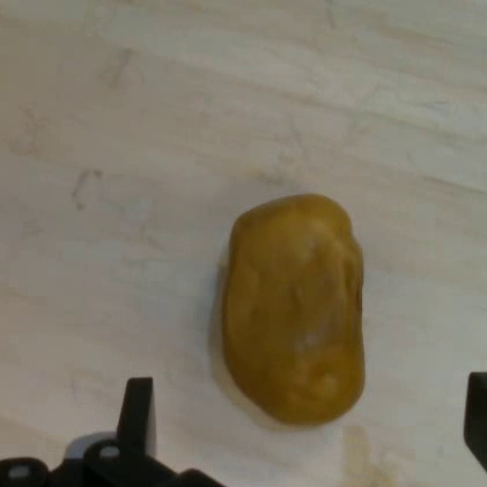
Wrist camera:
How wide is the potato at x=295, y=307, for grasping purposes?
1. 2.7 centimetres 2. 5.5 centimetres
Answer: 2
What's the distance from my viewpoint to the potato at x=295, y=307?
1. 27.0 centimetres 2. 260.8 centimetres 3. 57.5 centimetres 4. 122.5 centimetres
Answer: 1
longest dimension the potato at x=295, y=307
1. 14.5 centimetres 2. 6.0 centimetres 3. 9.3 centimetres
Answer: 3
